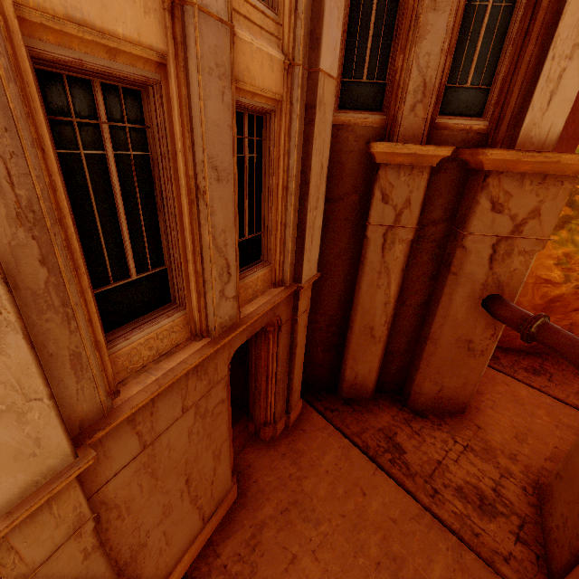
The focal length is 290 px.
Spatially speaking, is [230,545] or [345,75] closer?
[230,545]

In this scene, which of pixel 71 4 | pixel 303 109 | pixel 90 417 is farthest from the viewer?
pixel 303 109

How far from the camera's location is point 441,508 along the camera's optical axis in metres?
6.69

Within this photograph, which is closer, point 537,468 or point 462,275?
point 462,275

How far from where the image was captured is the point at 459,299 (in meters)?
7.52

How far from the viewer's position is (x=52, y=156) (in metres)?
2.24

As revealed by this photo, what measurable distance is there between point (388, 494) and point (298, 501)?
217cm

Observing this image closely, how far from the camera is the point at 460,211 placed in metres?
7.04

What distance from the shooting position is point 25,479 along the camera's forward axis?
2.35 metres

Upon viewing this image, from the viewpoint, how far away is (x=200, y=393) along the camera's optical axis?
4504 millimetres

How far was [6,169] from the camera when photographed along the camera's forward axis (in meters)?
1.94

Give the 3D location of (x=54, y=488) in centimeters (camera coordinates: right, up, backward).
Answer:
(-201, -171, -247)

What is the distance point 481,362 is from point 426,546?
15.7 feet

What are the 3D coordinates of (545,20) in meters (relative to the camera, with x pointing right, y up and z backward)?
(4.80, 5.04, -5.42)

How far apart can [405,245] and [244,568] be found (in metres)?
7.67

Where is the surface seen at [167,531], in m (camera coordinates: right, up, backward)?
(-1.98, -3.93, -4.70)

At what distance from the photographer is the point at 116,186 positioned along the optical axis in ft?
9.80

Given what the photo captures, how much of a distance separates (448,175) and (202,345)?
6.66 metres

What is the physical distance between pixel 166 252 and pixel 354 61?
591 centimetres

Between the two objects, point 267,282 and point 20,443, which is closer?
point 20,443

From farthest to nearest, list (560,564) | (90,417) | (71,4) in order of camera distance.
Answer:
(560,564), (90,417), (71,4)

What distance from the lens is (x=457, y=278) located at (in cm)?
726

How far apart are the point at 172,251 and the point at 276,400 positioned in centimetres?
525
